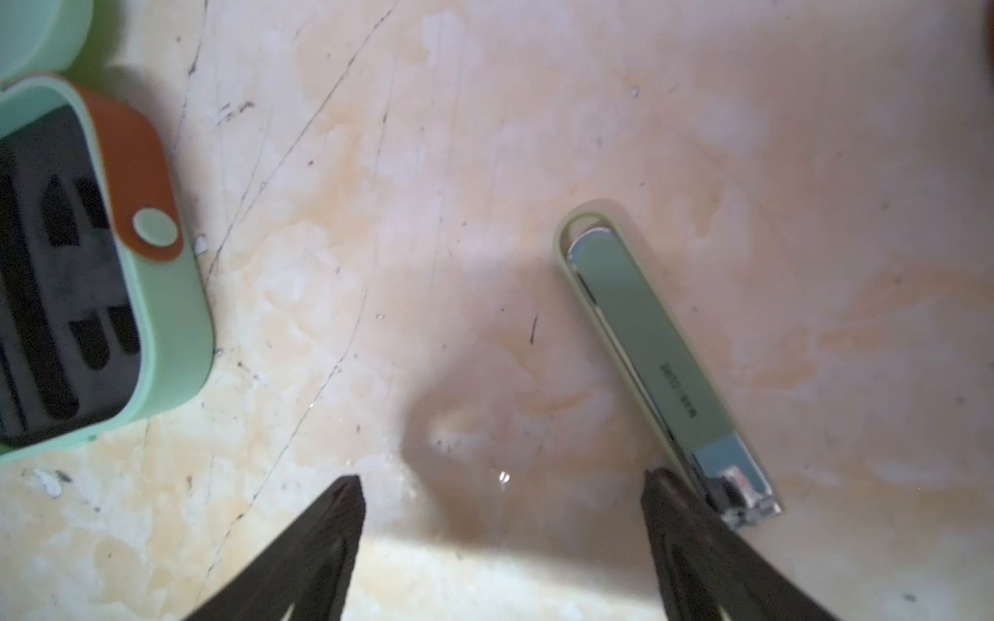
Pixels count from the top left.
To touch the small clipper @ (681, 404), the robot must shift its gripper 49 millimetres to the right, 24 millimetres up and 11 millimetres forward.
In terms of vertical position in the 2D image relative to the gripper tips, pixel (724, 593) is further down.
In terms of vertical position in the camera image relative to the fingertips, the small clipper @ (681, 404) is further up.
